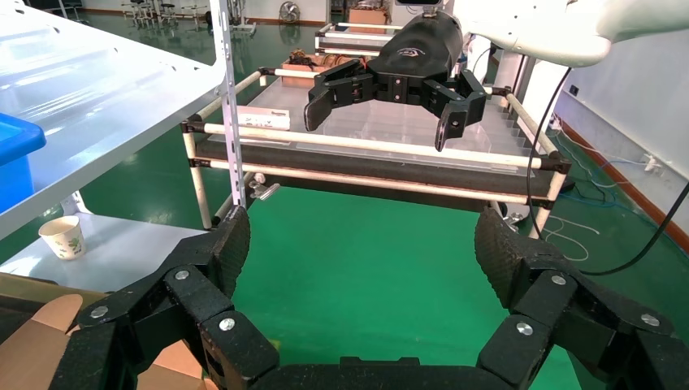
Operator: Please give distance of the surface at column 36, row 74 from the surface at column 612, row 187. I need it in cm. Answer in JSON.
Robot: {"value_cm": 297.2}
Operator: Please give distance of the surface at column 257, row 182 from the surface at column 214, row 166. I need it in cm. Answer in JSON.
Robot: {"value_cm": 13.8}
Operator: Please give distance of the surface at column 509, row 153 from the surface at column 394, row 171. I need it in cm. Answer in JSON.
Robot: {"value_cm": 35.5}
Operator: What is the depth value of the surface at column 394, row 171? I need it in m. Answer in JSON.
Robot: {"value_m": 1.008}
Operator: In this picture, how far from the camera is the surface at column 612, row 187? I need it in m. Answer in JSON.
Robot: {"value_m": 2.403}
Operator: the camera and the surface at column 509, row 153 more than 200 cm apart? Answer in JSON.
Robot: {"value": false}
